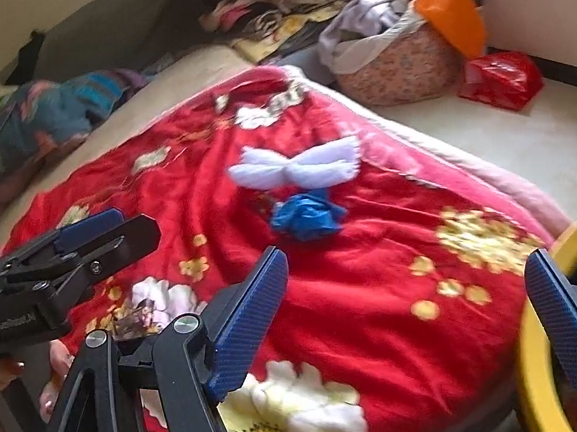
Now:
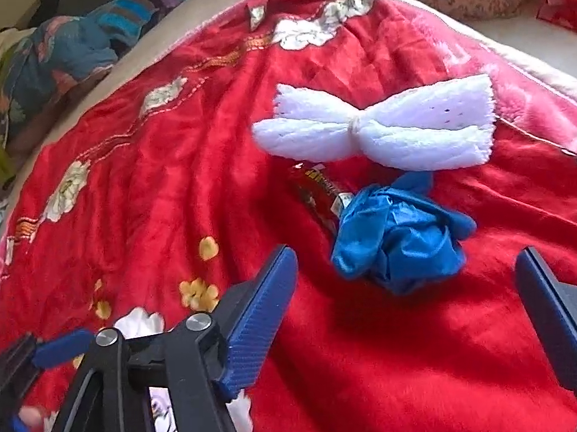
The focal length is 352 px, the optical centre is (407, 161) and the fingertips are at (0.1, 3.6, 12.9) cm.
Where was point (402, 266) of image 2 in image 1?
[303, 223]
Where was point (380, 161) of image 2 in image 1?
[297, 184]
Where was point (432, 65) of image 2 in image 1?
[334, 135]
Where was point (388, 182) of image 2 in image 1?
[303, 196]
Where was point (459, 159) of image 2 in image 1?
[334, 178]
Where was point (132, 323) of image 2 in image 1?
[145, 286]
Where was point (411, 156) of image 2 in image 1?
[313, 179]
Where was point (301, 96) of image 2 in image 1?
[255, 153]
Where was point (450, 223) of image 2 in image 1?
[332, 209]
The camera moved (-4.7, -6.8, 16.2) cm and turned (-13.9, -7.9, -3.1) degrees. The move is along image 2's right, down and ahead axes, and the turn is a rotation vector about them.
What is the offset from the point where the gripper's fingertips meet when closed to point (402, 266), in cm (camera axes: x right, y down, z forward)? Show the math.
In image 1: (303, 223)
Lens distortion: small
With the camera's turn undone = (303, 223) rotated by (13.9, 7.9, 3.1) degrees = (354, 132)
Parallax in y = 132 - 266 = -134 px
Pixels from centre = 132 - 161 = -29 px
Depth = (focal length * move down - pixels from centre * move ahead) / parallax = (352 * (-6.8) - (-29) * 16.2) / (-134) = (-2393.6 - (-469.8)) / (-134) = -1923.8 / (-134) = 14.4 cm
Right of the camera = (x - centre x) * depth / focal length = (402 - 407) * 14.4 / 352 = -0.2 cm
Down from the camera = (y - centre y) * depth / focal length = (266 - 161) * 14.4 / 352 = 4.3 cm
Offset = (right, down, depth) - fingertips = (-0.2, 4.3, 14.4) - (0.1, 3.6, 12.9) = (-0.3, 0.7, 1.5) cm
Would the fingertips close on that exact spot? maybe
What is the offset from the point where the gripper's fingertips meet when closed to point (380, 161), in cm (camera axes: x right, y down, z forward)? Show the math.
In image 1: (297, 184)
Lens distortion: small
With the camera's turn undone = (297, 184) rotated by (13.9, 7.9, 3.1) degrees = (349, 94)
Parallax in y = 94 - 161 = -67 px
Pixels from centre = 94 - 161 = -67 px
Depth = (focal length * move down - pixels from centre * move ahead) / parallax = (352 * (-6.8) - (-67) * 16.2) / (-67) = (-2393.6 - (-1085.4)) / (-67) = -1308.2 / (-67) = 19.5 cm
Right of the camera = (x - centre x) * depth / focal length = (380 - 407) * 19.5 / 352 = -1.5 cm
Down from the camera = (y - centre y) * depth / focal length = (161 - 161) * 19.5 / 352 = 0.0 cm
Offset = (right, down, depth) - fingertips = (-1.5, 0.0, 19.5) - (0.1, 3.6, 12.9) = (-1.6, -3.6, 6.6) cm
Would the fingertips close on that exact spot? no
